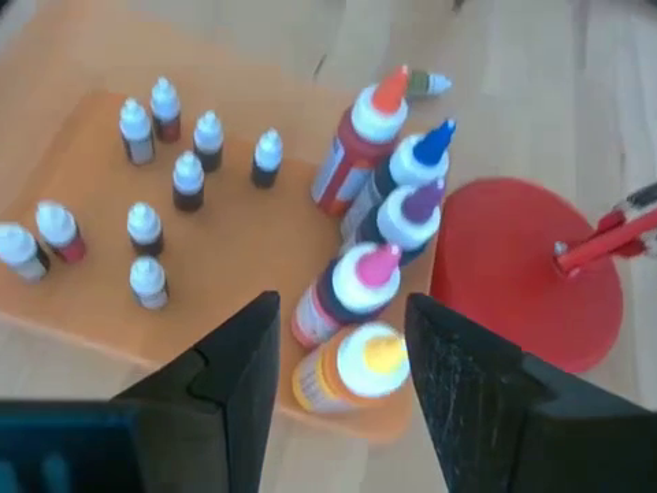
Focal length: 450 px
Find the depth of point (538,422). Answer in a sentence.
The distance between the camera and point (538,422) comes out to 5.8 cm.

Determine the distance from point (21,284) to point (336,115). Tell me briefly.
The estimated distance from point (336,115) to point (21,284) is 24.4 cm.

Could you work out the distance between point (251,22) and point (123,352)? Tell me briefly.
As the crow flies, point (251,22) to point (123,352) is 28.0 cm.

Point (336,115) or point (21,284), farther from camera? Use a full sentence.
Comparing how far point (336,115) and point (21,284) are from the camera, the farther is point (336,115).

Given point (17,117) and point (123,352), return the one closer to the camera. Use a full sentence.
When point (17,117) and point (123,352) are compared by distance to the camera, the closer is point (123,352).

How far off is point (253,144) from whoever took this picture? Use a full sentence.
In this image, the depth of point (253,144) is roughly 31.7 cm.

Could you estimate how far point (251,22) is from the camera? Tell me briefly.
Along the camera's viewing axis, point (251,22) is 36.5 cm out.

